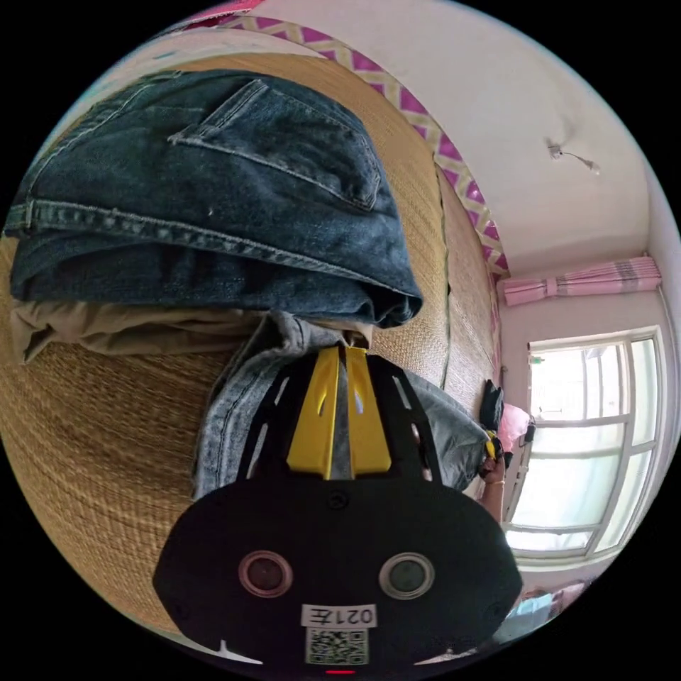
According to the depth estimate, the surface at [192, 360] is 13 cm from the camera.
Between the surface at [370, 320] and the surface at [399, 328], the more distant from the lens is the surface at [399, 328].
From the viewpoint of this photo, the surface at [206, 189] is 7 cm away.
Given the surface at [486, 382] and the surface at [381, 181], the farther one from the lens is the surface at [486, 382].
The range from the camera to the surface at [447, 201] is 77 cm.
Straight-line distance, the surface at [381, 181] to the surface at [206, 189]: 20 cm.
